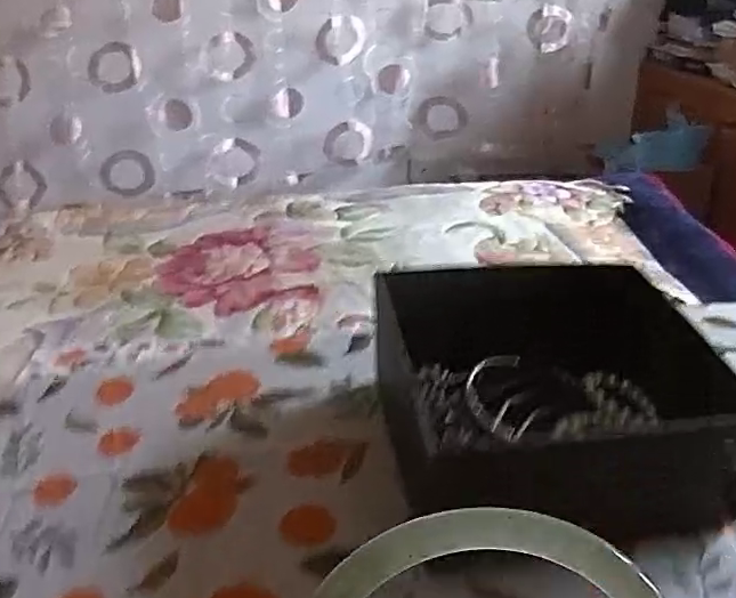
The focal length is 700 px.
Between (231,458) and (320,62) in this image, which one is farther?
(320,62)

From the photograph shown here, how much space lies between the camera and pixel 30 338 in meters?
0.932

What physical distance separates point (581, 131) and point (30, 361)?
183.8cm

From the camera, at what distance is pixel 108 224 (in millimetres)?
1306

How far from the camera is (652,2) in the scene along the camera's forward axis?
2.040m

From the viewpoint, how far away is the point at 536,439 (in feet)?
0.677

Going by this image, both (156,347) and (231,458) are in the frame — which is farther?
(156,347)

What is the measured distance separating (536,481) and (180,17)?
1944mm

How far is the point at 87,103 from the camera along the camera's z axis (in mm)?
1887

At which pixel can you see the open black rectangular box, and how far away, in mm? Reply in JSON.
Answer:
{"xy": [566, 390], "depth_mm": 308}

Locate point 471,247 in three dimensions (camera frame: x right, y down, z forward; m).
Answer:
(0.170, -0.088, 1.167)

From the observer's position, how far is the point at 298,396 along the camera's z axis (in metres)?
0.330

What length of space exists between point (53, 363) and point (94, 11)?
52.19 inches

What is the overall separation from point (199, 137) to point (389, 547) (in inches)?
80.18

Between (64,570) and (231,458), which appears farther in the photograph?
(231,458)

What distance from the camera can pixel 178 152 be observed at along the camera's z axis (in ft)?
6.622

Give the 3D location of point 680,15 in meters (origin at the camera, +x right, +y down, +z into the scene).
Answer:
(0.934, -0.977, 1.992)

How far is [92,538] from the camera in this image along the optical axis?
252 mm
